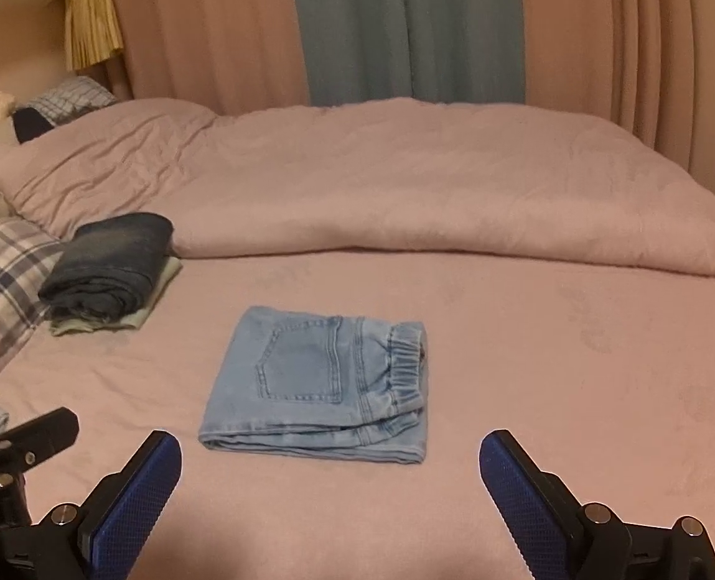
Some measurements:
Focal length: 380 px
Measured from the camera, the closer of the spot at 532,225 and the spot at 485,174 is the spot at 532,225.
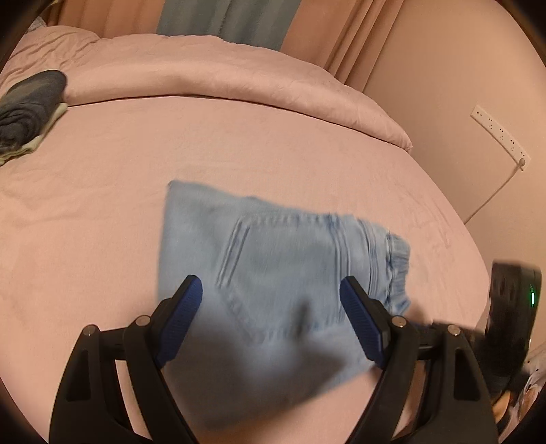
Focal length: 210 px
Measured from the camera, the closer of the spot at 273,273 and the spot at 424,145 is the spot at 273,273.
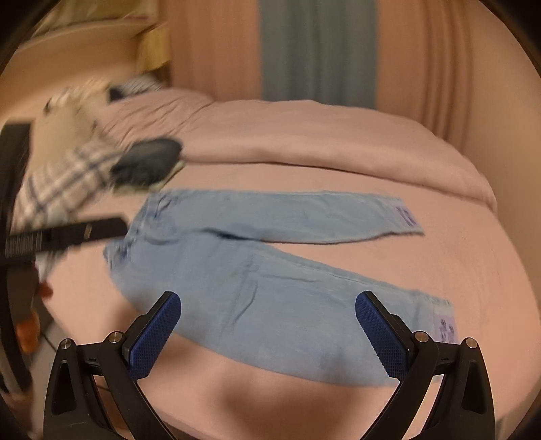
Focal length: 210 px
Measured from the camera, the closer of the spot at 324,253 and the spot at 322,223 is the spot at 324,253.
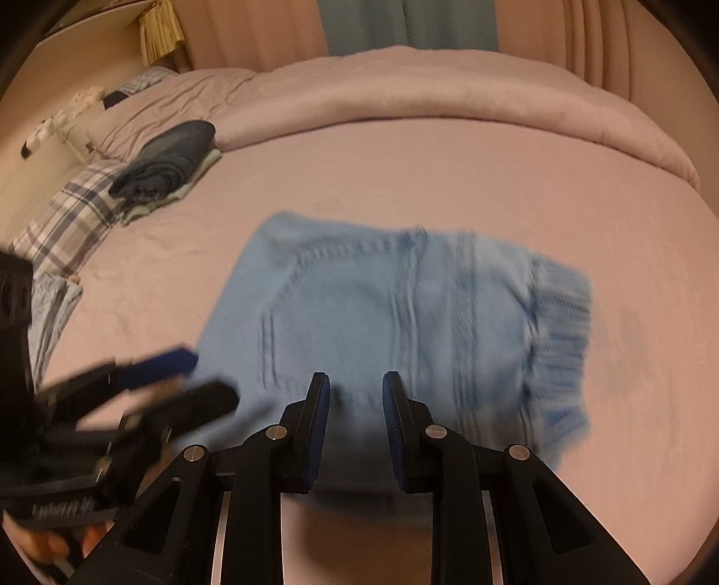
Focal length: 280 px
Measured from the camera, the closer of the spot at 516,322 and the spot at 233,135 is the spot at 516,322.
